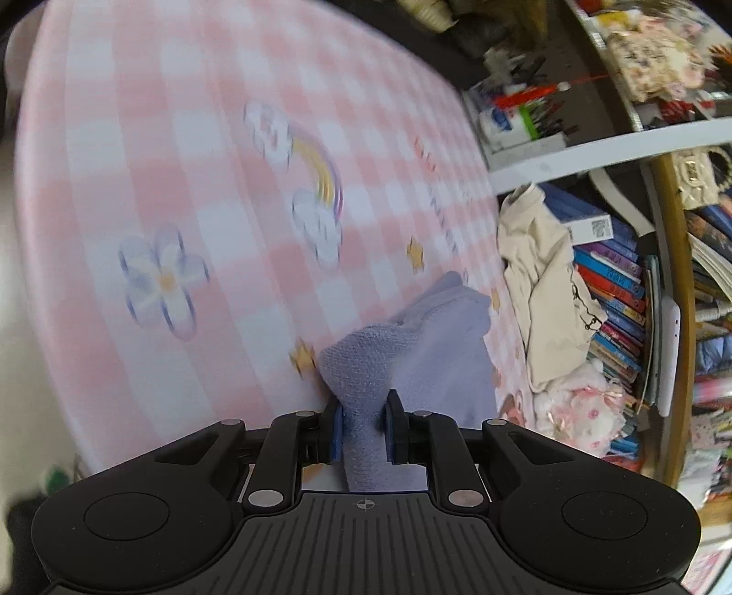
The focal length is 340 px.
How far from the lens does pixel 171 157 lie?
0.117 meters

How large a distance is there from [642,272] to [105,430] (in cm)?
73.2

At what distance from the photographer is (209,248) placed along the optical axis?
13.0 centimetres

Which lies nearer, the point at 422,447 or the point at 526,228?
the point at 422,447

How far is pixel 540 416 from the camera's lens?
20.68 inches

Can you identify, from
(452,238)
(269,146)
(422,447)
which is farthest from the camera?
(452,238)

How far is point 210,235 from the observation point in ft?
0.430

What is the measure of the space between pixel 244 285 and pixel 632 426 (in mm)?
806

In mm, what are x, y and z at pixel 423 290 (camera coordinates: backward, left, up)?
(-264, -44, 19)

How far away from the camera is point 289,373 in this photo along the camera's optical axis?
155 mm

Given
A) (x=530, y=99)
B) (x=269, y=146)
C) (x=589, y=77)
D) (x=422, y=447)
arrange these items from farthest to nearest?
(x=589, y=77)
(x=530, y=99)
(x=269, y=146)
(x=422, y=447)

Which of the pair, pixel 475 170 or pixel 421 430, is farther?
pixel 475 170

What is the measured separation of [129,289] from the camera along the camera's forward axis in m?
0.101

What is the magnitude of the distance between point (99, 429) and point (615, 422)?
65.4 centimetres

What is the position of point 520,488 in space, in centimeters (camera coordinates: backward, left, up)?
(-5.9, -3.2, -3.6)

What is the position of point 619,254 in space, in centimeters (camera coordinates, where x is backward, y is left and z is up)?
(-49.9, -46.8, 11.4)

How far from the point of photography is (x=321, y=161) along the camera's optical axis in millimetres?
193

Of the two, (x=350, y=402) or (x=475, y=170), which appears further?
(x=475, y=170)

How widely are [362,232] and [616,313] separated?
1.902 ft

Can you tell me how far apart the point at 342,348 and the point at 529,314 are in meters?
0.431

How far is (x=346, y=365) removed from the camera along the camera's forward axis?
0.159 m

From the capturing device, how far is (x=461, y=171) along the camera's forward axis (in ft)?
1.325
